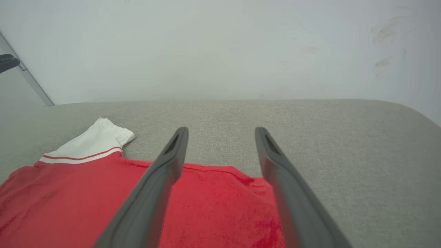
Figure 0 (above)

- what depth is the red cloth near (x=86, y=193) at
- 23.2cm
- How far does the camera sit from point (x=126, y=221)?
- 5.5cm
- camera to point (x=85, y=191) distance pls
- 23.4cm
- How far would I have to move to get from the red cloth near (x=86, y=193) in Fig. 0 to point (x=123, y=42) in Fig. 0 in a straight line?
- 54.0cm
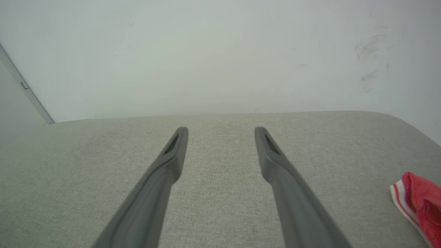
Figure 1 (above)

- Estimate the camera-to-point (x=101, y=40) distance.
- 59.4cm
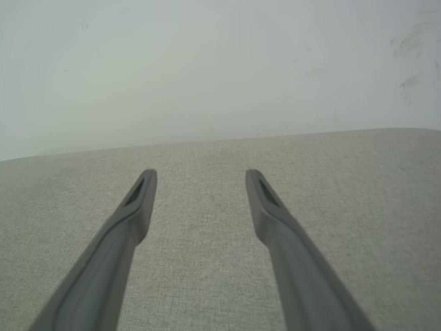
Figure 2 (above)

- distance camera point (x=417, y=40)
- 49.2cm
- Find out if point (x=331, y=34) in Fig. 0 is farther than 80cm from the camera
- no
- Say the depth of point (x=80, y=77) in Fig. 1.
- 69.2cm
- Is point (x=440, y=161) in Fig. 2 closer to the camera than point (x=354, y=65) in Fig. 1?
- yes
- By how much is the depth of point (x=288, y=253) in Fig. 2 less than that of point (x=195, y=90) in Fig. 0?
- 56.8cm
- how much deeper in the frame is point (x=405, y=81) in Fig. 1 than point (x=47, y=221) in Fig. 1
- 27.5cm
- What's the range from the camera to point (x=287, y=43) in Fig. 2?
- 51.4cm
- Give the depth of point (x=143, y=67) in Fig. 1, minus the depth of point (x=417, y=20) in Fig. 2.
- 14.8cm
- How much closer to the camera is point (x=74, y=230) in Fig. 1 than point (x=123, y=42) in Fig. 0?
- 36.9cm
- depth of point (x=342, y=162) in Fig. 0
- 23.2cm
